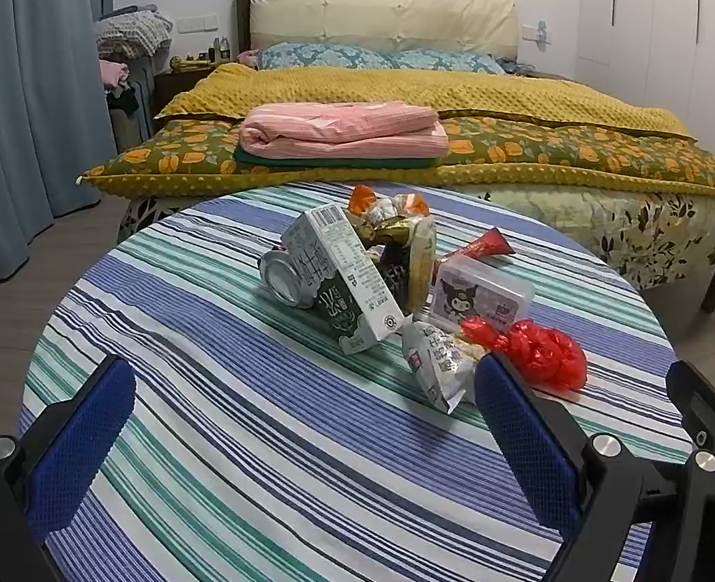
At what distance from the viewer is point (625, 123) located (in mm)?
1130

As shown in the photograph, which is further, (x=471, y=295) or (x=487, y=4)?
(x=487, y=4)

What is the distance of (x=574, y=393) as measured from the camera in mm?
329

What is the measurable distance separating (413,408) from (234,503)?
15.0cm

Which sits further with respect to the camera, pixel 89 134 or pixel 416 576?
pixel 89 134

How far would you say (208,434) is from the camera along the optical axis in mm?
278

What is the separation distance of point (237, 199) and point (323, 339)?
1.076 feet

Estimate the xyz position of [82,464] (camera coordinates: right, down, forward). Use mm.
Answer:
(-60, 42, 74)

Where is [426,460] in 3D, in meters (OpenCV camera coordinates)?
(0.051, 0.120, 0.278)

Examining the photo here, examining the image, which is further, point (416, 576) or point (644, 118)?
point (644, 118)

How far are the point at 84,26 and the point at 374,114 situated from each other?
166.9cm

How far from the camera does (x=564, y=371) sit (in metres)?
0.320

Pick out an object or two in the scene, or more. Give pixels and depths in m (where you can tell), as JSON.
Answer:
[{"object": "red sachet", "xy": [477, 247]}, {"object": "white-green milk carton", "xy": [347, 280], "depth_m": 0.325}, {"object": "clear plastic box", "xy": [484, 297]}, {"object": "can", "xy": [282, 274], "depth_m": 0.388}, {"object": "crumpled red plastic bag", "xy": [531, 352], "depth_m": 0.325}, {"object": "snack wrapper", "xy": [439, 362], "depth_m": 0.298}]

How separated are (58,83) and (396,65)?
5.314 feet

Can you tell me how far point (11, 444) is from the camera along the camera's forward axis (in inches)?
2.30

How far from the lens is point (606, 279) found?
47.6 centimetres

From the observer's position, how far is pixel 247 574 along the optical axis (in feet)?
0.657

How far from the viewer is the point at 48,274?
1.211 meters
